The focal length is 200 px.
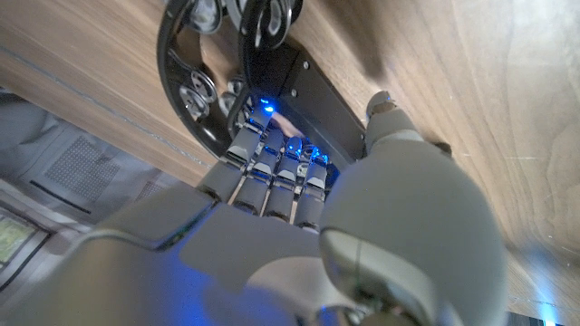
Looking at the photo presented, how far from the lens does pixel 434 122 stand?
149 millimetres

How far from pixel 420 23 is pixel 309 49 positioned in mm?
62

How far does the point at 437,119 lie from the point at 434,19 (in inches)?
2.65

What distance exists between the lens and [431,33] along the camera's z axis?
0.10 metres

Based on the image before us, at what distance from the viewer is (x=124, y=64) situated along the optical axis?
0.725 feet

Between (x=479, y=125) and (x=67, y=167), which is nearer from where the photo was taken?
(x=479, y=125)

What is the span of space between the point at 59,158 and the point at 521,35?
0.77 meters

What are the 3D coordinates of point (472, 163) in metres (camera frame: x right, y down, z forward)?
(0.151, -0.005, 0.169)

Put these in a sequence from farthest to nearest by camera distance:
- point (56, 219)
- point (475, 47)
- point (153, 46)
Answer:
point (56, 219) > point (153, 46) > point (475, 47)

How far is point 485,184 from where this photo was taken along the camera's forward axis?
0.19 metres

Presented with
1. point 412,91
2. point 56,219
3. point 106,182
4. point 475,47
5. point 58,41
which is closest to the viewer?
point 475,47

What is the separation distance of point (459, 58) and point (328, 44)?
2.87 inches

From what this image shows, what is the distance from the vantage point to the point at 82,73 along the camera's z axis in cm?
27.0

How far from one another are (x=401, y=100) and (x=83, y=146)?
2.323 ft

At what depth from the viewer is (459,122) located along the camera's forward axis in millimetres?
142

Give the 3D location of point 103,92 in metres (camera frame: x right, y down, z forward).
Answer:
(-0.280, -0.106, 0.297)

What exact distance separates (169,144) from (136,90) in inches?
5.55

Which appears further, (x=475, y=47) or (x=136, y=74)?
(x=136, y=74)

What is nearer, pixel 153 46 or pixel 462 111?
pixel 462 111

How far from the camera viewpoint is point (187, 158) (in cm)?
41.2

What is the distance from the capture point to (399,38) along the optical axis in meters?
0.11

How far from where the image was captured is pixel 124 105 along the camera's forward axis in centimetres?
31.0

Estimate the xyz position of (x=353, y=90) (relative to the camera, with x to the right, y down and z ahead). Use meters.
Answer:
(0.045, -0.055, 0.148)
